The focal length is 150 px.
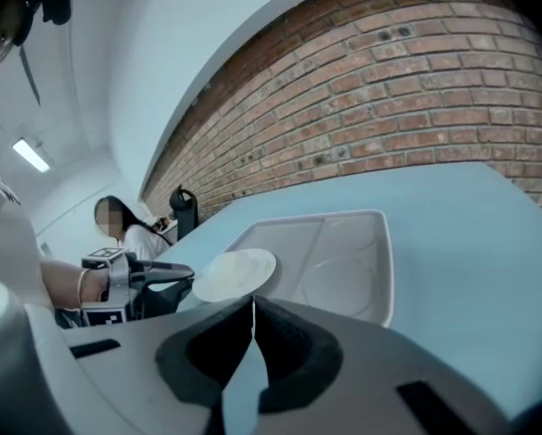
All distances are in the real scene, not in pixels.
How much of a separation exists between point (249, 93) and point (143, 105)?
980 millimetres

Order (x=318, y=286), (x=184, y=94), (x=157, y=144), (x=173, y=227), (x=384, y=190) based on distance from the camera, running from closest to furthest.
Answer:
(x=318, y=286) → (x=384, y=190) → (x=184, y=94) → (x=157, y=144) → (x=173, y=227)

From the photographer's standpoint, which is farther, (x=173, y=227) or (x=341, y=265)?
(x=173, y=227)

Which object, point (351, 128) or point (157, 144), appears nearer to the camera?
point (351, 128)

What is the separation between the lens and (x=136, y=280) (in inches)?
6.47

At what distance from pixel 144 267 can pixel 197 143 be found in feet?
3.301

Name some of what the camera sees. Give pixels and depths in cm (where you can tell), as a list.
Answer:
- plate [234, 272]
- tray [346, 249]: 21.7 cm

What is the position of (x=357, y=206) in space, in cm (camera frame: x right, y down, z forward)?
(21.2, -2.9, 34.9)

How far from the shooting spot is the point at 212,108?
71.2 centimetres

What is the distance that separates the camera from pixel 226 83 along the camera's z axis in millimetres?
590

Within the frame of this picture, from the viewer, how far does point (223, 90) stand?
0.619 metres

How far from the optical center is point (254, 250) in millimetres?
308

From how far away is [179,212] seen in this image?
0.991 m

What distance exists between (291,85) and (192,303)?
76.6 centimetres

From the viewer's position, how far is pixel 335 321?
0.066 metres

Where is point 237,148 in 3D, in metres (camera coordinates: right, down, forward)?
(-0.180, -0.388, 0.785)

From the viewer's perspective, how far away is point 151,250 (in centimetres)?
62.2

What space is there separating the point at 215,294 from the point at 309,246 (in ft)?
0.590
